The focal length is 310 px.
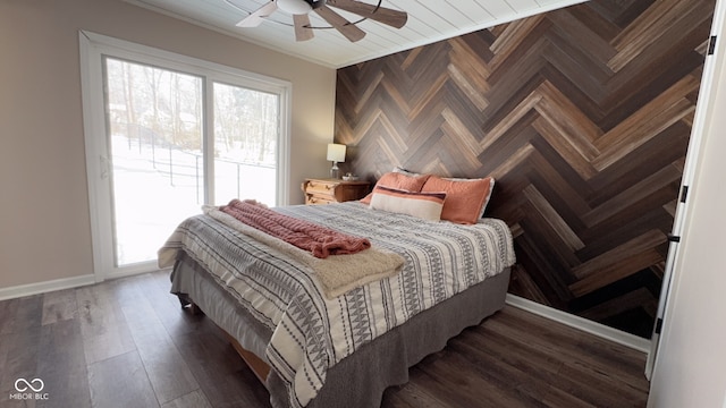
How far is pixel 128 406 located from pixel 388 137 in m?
3.21

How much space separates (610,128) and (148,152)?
3.98 m

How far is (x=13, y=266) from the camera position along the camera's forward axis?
2389 mm

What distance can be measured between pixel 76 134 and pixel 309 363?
283cm

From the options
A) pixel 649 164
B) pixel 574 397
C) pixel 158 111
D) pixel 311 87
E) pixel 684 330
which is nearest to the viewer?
pixel 684 330

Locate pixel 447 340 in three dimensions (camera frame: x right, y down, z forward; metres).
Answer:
(0.56, 0.90, 2.04)

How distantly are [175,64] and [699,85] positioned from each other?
4121 mm

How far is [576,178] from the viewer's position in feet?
7.90

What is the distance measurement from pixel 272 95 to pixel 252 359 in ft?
10.4

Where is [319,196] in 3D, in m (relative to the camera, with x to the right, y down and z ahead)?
(-0.55, -0.09, 3.88)

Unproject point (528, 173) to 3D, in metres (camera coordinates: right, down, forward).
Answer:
(1.42, -0.26, 2.65)

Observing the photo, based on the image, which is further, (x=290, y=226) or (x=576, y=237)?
(x=576, y=237)

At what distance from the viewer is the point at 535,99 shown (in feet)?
8.45

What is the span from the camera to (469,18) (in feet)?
8.96

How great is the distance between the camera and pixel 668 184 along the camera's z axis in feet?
6.71

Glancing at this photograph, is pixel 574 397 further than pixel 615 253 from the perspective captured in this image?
No

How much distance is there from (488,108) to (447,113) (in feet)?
1.38

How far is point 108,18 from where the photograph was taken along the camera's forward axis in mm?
2582

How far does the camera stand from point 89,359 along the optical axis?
174 cm

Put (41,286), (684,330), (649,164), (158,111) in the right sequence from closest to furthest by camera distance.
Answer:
(684,330)
(649,164)
(41,286)
(158,111)

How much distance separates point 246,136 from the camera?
12.0ft

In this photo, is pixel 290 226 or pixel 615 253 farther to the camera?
pixel 615 253

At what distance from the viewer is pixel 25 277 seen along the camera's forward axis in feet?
8.02
